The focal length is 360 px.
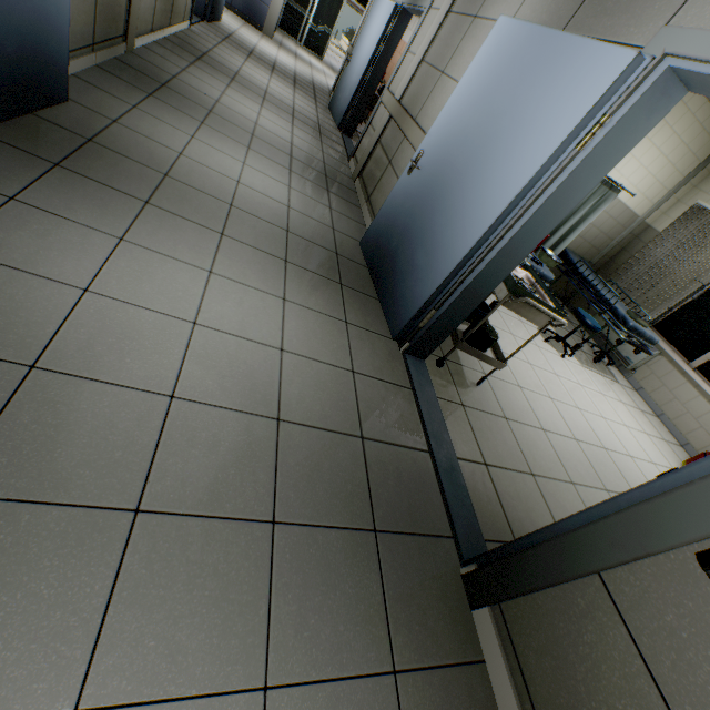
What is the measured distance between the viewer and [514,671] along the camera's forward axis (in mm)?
1443

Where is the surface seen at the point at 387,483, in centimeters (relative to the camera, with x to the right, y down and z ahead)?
(18, 69, 190)

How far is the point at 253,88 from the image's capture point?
5.80 meters

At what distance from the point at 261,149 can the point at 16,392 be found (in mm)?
3852

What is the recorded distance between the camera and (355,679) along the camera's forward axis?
1.25m

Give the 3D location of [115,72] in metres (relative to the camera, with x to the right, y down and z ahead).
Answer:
(-2.35, -2.78, 3.49)

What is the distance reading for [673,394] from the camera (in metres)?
5.31

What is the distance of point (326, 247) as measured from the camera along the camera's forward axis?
3361 mm

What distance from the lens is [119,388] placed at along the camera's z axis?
1491mm

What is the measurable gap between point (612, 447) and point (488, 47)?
3869 millimetres

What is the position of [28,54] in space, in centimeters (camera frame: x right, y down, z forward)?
(-196, -180, 213)

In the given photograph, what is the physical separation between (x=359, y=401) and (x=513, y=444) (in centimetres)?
141

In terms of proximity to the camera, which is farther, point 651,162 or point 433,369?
point 651,162

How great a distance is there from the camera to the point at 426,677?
1376 mm

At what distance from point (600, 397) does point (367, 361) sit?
380 centimetres

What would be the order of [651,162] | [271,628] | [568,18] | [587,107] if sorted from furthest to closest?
[651,162], [568,18], [587,107], [271,628]

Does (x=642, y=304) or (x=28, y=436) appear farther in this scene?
(x=642, y=304)

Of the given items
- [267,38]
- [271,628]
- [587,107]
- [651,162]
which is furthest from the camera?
[267,38]

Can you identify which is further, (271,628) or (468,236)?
(468,236)

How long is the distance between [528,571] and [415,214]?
8.35 feet

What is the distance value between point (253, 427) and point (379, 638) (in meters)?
1.01

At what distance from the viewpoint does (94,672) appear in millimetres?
959

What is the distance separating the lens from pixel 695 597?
107cm
